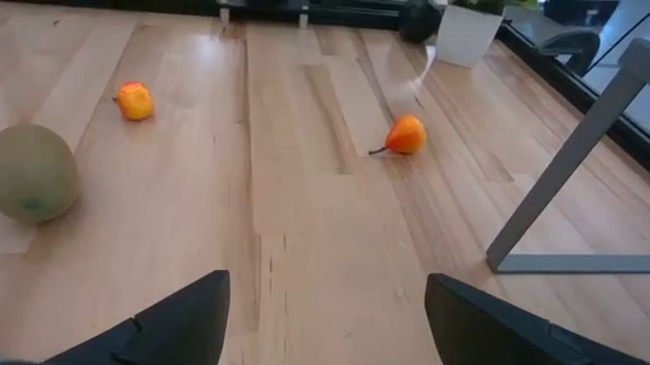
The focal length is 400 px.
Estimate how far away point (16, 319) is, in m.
0.209
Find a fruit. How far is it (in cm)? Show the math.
Position in the image: (28, 168)
Edges: (11, 126), (43, 220)
Apparent size = √((43 - 11)² + (220 - 126)²) = 99 px
True size ≈ 6.0 cm
Depth = focal length × true size / apparent size = 400 × 6.0 / 99 = 24.2 cm
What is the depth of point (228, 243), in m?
0.261
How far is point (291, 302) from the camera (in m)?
0.235
